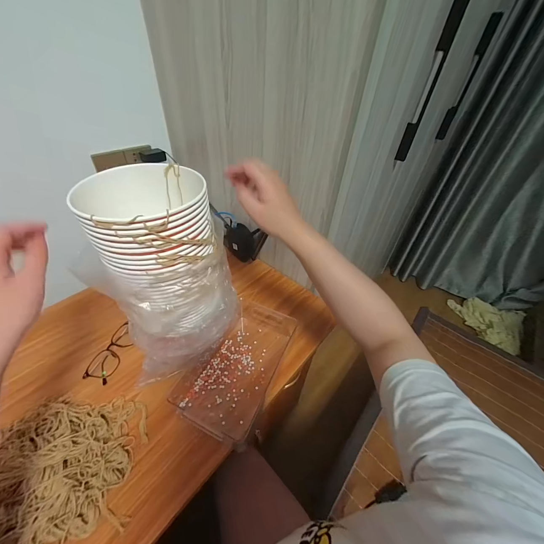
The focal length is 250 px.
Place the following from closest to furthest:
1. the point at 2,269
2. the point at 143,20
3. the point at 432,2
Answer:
the point at 2,269 → the point at 432,2 → the point at 143,20

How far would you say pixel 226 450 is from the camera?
1.420 ft

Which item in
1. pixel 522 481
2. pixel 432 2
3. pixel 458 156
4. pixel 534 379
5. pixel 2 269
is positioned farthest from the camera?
pixel 458 156

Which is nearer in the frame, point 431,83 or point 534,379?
point 431,83

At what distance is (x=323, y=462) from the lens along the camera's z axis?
810mm

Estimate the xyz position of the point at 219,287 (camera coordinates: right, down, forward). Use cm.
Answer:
(-9.3, 2.7, 43.8)

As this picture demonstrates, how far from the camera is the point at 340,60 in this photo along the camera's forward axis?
39.6 centimetres

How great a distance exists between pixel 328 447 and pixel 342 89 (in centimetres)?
98.9

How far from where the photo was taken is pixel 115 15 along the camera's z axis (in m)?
0.563

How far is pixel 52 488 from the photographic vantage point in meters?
0.351

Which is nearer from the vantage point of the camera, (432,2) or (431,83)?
(432,2)

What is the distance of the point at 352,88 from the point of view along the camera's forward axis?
411 mm

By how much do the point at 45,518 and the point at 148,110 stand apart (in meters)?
0.889

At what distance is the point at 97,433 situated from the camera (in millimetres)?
413

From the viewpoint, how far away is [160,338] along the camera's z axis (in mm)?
425

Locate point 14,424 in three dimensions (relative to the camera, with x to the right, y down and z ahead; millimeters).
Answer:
(-444, 262, 428)

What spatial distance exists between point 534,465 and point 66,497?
0.556 metres

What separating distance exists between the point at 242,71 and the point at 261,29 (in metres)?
0.084

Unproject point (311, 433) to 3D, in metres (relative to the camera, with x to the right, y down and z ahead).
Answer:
(0.152, 0.622, 0.958)

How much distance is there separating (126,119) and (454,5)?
83.2cm

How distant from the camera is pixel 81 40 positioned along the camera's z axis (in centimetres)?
55.0

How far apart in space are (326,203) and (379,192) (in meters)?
0.366
